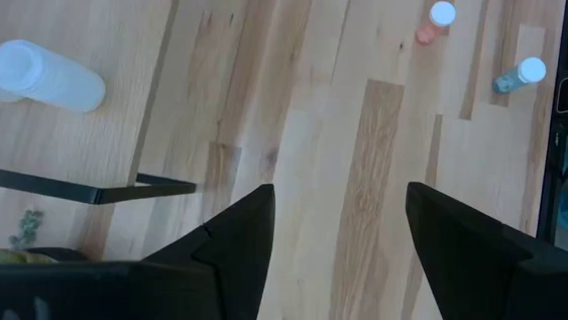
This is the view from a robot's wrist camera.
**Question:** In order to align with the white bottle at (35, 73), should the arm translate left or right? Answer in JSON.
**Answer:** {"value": "left"}

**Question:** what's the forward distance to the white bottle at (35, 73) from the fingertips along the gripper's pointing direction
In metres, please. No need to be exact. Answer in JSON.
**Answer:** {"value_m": 0.09}

